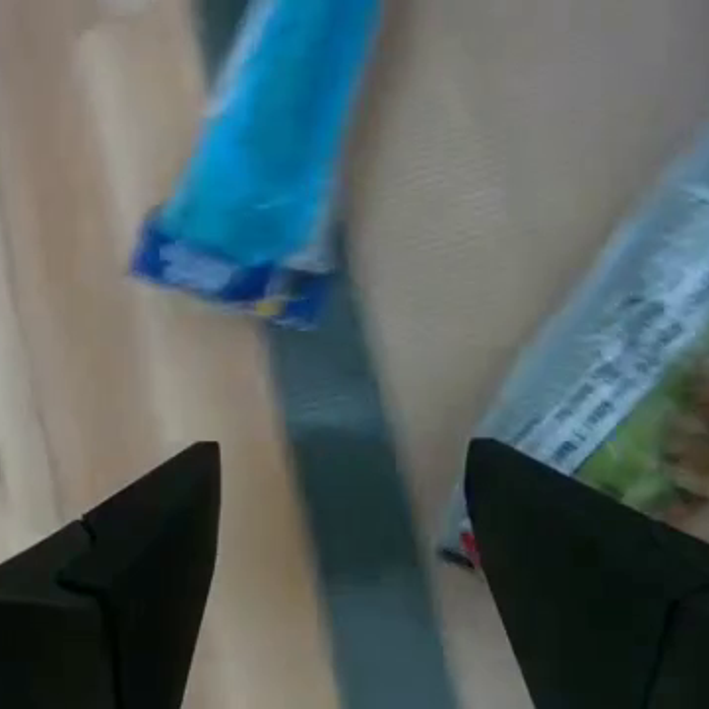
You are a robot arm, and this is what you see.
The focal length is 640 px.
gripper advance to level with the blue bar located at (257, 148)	3.5 centimeters
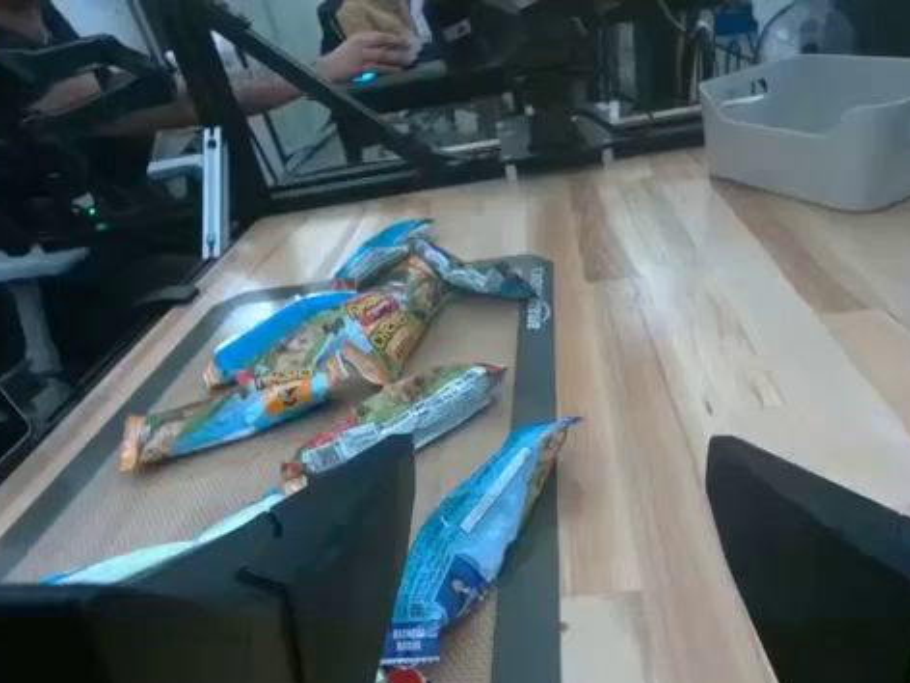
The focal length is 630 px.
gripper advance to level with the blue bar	12.2 centimeters
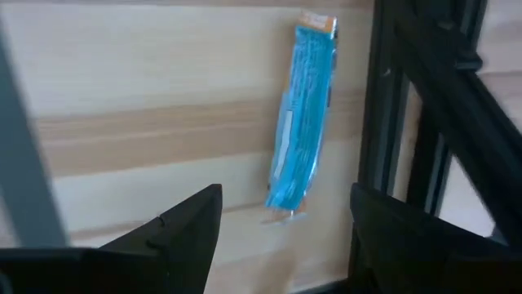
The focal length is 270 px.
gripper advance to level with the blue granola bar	6.8 centimeters
